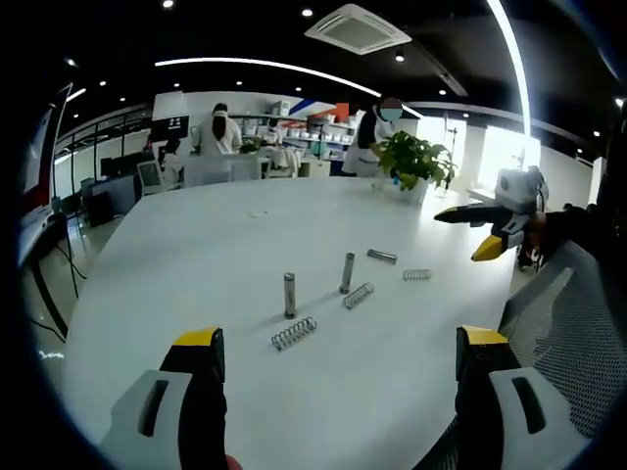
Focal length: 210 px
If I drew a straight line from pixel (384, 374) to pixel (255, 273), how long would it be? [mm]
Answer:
230 millimeters
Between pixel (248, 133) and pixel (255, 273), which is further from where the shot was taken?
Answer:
pixel (248, 133)
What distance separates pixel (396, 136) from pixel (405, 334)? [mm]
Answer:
836 millimeters
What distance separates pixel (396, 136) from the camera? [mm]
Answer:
795 millimeters
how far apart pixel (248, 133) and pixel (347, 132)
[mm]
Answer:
2270 millimeters
